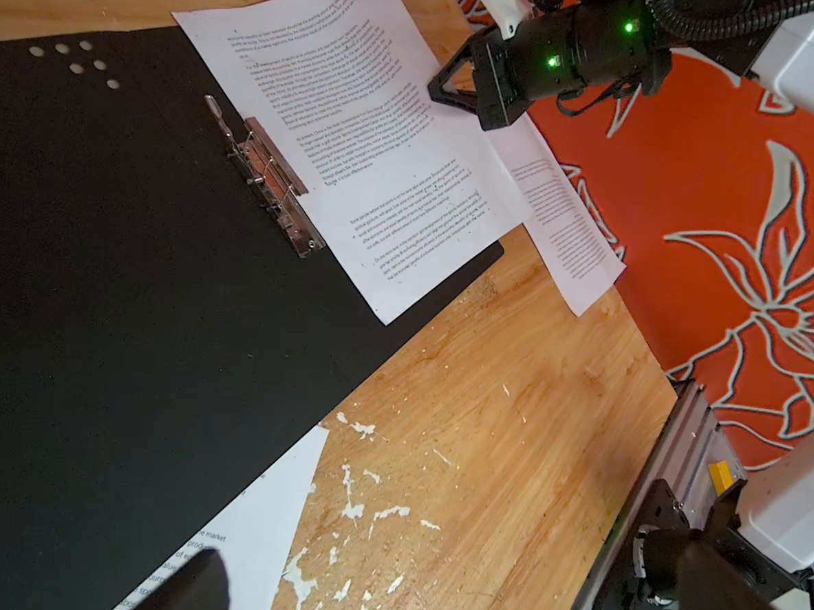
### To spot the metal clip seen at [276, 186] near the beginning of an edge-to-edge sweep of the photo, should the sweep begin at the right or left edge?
left

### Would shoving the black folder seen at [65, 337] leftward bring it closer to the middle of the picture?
no

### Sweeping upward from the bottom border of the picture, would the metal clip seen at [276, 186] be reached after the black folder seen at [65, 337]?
yes

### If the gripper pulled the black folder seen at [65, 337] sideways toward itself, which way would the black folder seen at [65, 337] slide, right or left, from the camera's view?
right

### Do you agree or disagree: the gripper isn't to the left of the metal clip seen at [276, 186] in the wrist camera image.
agree

